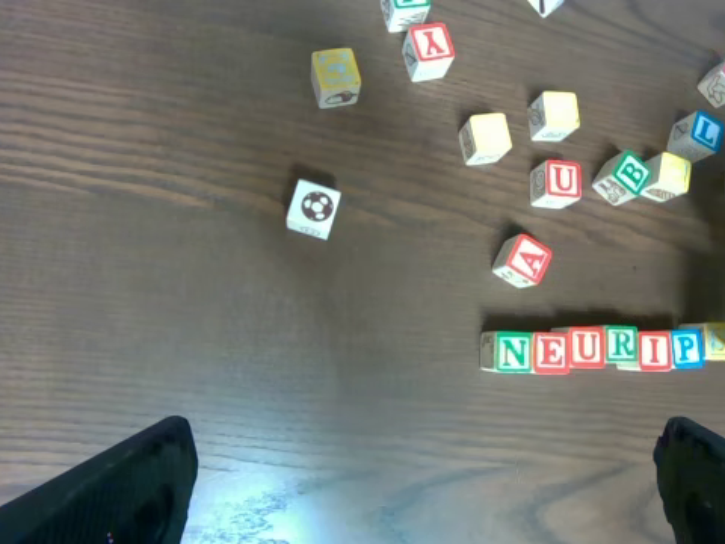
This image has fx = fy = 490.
If this photo were mirrored left-to-right, would the red-faced cube at <558, 174> then appear to the left of the yellow-faced cube at <336, 77>?
Options: no | yes
yes
If the yellow-faced cube at <336, 77> is nudged a bit to the left in the camera view, does the horizontal gap between it and the red-faced cube at <558, 174> shrink?
Options: no | yes
no
